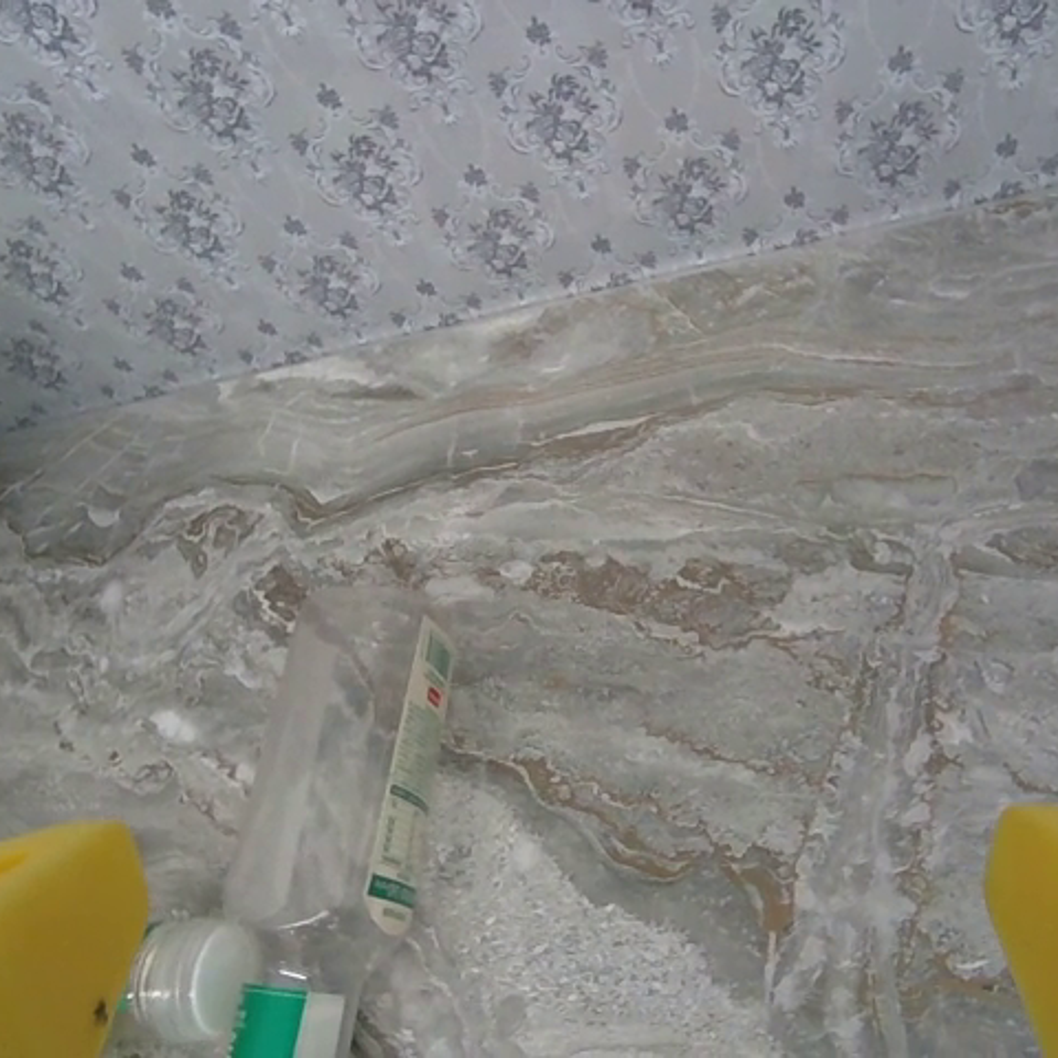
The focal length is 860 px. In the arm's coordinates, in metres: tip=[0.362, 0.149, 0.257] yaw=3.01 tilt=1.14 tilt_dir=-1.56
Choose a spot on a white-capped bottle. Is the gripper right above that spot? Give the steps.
White-capped bottle: pixel (190, 979)
Going straight down, the gripper lands: below the picture
Gap right in the picture ≈ -0.198 m
Gap up in the picture ≈ 0.036 m
Picture right, in the arm's axes = (cos(yaw), sin(yaw)) = (cos(3.01), sin(3.01)) = (-0.991, 0.131)
Picture up, in the arm's axes = (-sin(yaw), cos(yaw)) = (-0.131, -0.991)
Move = gap right * picture right + gap up * picture up = -0.198 * (-0.991, 0.131) + 0.036 * (-0.131, -0.991) = (0.192, -0.062) m
New position = tip + move = (0.362, 0.149) + (0.192, -0.062) = (0.554, 0.087) m
Distance to move = sqrt(0.192^2 + (-0.062)^2) = 0.202 m
Lined up (within 0.02 m)? 0.202 >= 0.02, so no
